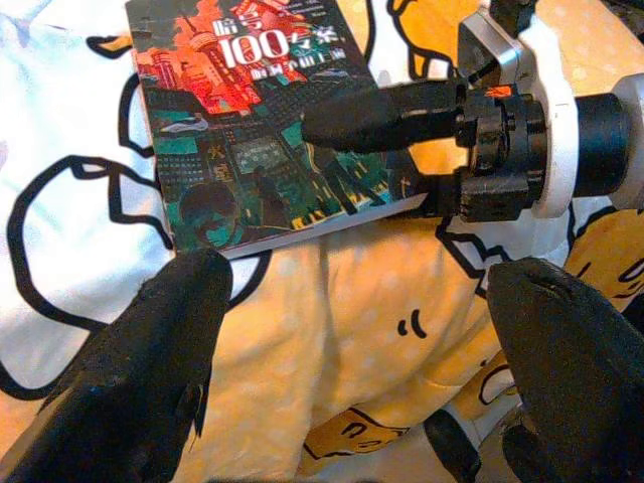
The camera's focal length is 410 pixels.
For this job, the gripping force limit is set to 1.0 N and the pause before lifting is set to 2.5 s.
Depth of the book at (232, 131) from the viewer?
about 24.3 centimeters

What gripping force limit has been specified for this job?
1.0 N

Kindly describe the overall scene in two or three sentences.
A paperback with a dark green and red illustrated cover lies over rumpled fabric printed with bold black outlines on white and yellow-orange areas. A black and white robotic gripper reaches in from the right with its fingers at the book. Two dark, worn-looking fingers of the camera's own gripper extend into the view from the lower corners.

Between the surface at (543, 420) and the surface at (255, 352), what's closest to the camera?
the surface at (543, 420)

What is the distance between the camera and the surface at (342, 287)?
about 25.2 centimeters

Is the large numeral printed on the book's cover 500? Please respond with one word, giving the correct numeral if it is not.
100

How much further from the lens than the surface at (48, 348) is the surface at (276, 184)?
about 4.3 centimeters

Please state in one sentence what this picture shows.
The picture shows a robotic gripper holding the edge of a book above cartoon-patterned fabric, with two dark gripper fingers in the foreground.

